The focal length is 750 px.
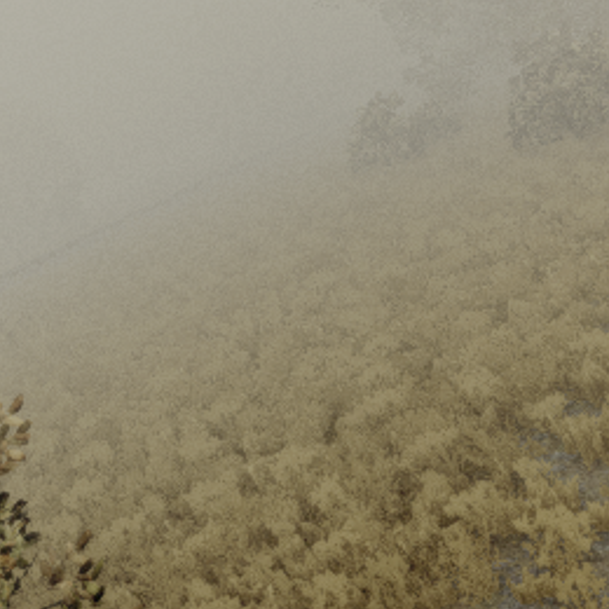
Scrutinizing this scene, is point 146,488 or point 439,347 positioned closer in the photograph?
point 146,488

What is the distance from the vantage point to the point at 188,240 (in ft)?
105

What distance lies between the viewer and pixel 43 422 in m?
14.4

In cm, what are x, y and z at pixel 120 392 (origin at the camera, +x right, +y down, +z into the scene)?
(-381, 178, 1505)

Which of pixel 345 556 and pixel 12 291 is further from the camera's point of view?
pixel 12 291

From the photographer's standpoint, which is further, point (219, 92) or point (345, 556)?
point (219, 92)

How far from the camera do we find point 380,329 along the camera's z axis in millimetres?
13052

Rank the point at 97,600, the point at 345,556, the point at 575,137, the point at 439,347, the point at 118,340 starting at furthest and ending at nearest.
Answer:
the point at 575,137 > the point at 118,340 > the point at 439,347 > the point at 345,556 > the point at 97,600

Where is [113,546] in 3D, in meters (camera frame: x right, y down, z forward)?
(-2.34, 2.89, 9.00)

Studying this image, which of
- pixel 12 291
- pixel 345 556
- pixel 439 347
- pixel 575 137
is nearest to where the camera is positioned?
pixel 345 556

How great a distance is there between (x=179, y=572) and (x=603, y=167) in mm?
14492

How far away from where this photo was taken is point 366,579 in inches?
285

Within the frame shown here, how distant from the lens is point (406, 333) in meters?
13.1

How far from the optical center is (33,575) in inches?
346

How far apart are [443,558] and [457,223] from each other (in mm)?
13184

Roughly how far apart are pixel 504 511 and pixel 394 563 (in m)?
1.36

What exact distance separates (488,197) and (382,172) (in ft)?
37.7

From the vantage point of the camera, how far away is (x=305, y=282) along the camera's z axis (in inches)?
701

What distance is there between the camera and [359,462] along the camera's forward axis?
29.4ft

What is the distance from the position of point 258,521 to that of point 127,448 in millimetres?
3517
